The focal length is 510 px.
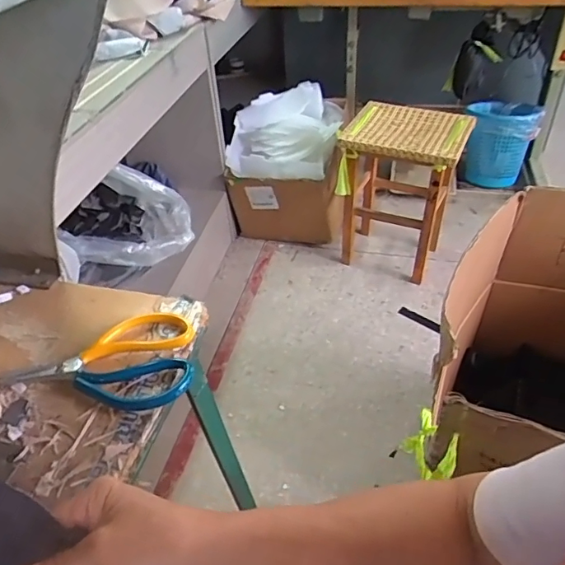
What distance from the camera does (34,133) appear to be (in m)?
0.456

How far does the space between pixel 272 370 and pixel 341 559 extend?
3.726ft

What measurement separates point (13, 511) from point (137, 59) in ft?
3.748

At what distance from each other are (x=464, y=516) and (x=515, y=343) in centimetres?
95.5

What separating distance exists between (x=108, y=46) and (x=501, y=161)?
4.920 ft

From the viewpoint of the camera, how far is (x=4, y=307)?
55.2 centimetres

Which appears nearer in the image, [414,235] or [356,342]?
[356,342]

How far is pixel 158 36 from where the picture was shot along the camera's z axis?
4.340 feet

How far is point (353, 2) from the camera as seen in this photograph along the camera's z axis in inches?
62.25

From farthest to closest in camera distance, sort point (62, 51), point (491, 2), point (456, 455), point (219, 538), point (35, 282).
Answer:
point (491, 2), point (456, 455), point (35, 282), point (62, 51), point (219, 538)

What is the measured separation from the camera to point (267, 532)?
316mm

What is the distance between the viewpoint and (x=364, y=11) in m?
1.634

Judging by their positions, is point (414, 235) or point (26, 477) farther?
point (414, 235)

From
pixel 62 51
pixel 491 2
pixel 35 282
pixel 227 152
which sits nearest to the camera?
pixel 62 51

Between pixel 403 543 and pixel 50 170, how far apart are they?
441mm

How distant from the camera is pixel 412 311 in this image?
1603mm

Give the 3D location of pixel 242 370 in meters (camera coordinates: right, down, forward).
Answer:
(-0.116, 0.254, 1.462)

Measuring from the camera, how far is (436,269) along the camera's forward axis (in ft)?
5.706

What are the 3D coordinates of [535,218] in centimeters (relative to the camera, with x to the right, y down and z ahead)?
(49.7, -12.5, 99.2)

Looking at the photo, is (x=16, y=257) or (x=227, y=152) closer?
(x=16, y=257)

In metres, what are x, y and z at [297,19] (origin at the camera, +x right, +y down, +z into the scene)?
(0.052, -0.893, 1.716)

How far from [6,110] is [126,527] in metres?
0.360

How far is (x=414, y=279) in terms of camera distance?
168.8 cm
